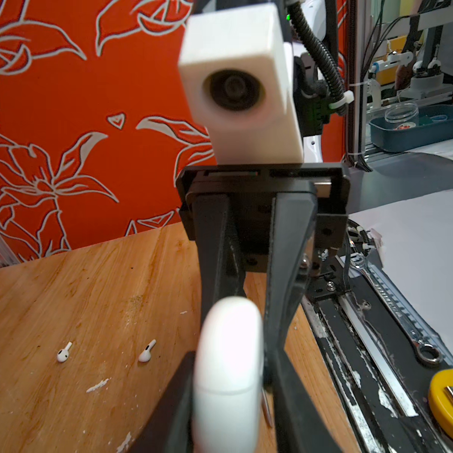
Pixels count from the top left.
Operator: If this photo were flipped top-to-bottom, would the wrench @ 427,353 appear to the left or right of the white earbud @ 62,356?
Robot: Right.
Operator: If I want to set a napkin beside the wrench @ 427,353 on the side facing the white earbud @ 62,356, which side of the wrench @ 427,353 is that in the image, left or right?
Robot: Left.
